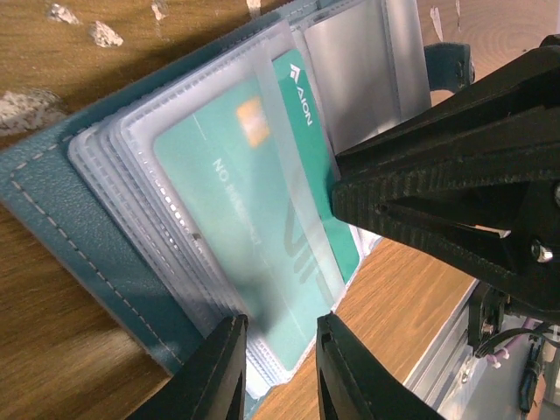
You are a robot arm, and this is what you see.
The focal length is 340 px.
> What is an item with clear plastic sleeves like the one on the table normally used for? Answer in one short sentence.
It is used to store and carry cards.
> Can you measure the green card near (219, 192) to the open card holder near (53, 201) (millimetres)? A rough figure will do.
33 mm
> Report the depth value at the open card holder near (53, 201). In millimetres, please. A rough figure will do.
63 mm
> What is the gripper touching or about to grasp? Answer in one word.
Cardholder
> Is the green card near (219, 192) out past 30 mm from the camera?
yes
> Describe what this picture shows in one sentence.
A black gripper reaches toward an open card holder with clear plastic sleeves and a green card inside, lying on a worn wooden table.
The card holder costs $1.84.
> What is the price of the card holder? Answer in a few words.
It costs $1.84.
> What's the distance from my viewpoint to point (269, 247) (millimetres)? A rough figure will do.
98 mm
